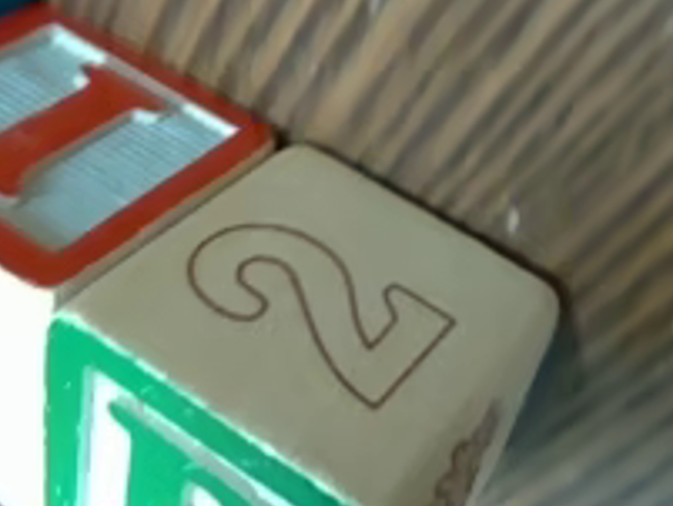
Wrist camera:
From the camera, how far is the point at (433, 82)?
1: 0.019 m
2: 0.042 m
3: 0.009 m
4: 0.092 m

4

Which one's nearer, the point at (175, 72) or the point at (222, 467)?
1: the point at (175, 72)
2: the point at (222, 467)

2

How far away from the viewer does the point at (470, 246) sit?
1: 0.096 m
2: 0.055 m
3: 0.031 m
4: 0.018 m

1

